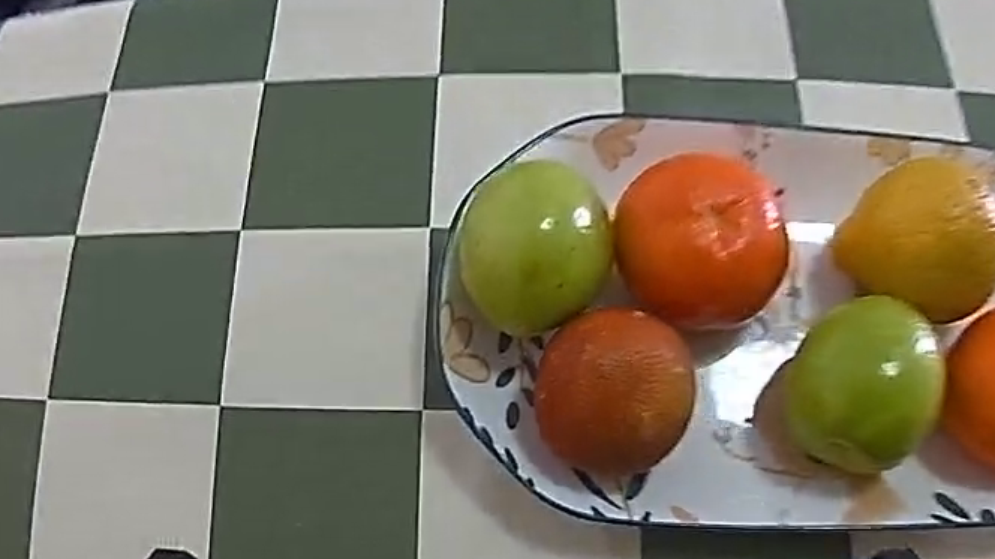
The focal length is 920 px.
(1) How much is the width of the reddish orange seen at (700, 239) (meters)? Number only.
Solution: 0.062
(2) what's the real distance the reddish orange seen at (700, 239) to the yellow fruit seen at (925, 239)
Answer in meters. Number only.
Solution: 0.082
